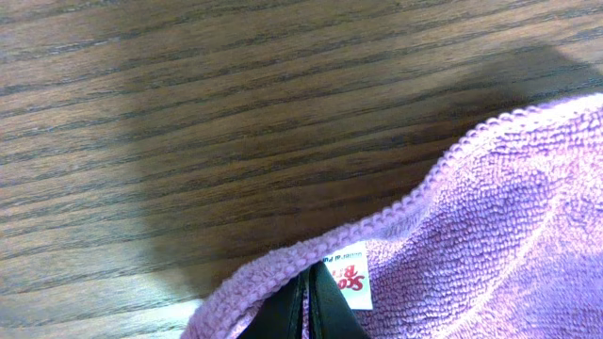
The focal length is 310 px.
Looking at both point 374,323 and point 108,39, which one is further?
point 374,323

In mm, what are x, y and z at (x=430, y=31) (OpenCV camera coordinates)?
(34, -37, 81)

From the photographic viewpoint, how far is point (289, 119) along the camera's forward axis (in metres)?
0.084

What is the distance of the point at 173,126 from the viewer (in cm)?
8.1

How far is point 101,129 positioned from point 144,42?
0.025 metres

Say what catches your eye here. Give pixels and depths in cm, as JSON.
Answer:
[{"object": "small white tag", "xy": [351, 276], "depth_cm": 9.3}, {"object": "hem", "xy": [405, 203], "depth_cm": 8.6}]

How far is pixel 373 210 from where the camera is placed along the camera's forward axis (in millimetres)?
94

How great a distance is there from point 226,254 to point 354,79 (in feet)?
0.208

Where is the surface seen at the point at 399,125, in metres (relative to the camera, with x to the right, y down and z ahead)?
(0.027, -0.013, 0.087)

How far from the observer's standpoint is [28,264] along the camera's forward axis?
8.8 cm

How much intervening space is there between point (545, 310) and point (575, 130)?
0.060m

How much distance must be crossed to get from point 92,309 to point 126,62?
0.075 metres

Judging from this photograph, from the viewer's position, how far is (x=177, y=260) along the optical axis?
0.092 m

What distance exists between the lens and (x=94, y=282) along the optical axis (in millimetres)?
91

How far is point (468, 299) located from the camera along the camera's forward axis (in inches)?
3.75

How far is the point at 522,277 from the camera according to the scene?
97mm
